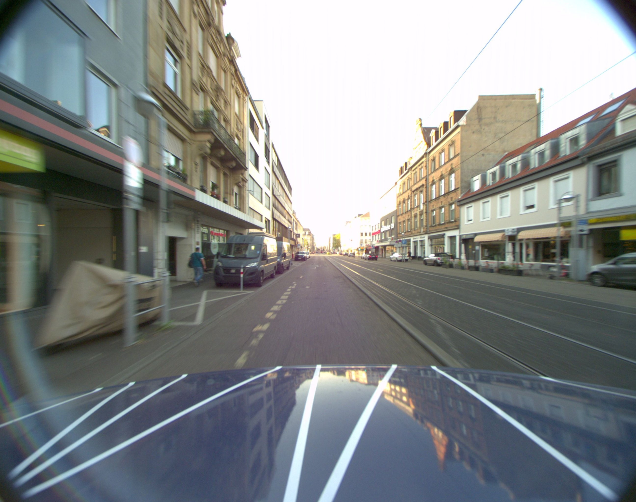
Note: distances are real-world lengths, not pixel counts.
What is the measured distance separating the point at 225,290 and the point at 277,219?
83.5 ft

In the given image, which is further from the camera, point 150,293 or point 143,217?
point 143,217

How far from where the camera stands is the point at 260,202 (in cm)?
2555

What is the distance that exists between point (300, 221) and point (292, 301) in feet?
209

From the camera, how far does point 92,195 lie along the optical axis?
642 cm

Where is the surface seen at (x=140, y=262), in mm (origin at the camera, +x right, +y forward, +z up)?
(-6445, 8055, -340)

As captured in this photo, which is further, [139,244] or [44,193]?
[139,244]

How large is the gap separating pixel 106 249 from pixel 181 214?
9.98 ft

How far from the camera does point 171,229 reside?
1034cm

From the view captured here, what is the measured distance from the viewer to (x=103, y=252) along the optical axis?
830cm

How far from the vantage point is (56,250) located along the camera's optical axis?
8266 mm

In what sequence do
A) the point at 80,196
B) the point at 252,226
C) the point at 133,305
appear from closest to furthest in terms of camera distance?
the point at 133,305 < the point at 80,196 < the point at 252,226

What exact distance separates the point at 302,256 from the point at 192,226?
28006 millimetres

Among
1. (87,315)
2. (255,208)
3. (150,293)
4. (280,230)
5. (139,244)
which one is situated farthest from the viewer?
(280,230)

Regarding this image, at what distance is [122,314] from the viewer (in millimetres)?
3602

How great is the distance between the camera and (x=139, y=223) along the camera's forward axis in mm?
8003

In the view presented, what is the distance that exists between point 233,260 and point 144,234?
3276 mm

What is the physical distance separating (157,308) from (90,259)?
255 inches

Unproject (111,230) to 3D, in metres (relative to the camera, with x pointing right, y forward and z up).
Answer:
(-7.32, 7.85, 0.80)

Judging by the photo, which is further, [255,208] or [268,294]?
[255,208]

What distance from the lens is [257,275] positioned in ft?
31.5

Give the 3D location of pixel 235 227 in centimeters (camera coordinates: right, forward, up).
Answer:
(-647, 1729, 199)

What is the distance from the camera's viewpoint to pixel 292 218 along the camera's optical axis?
55235 millimetres
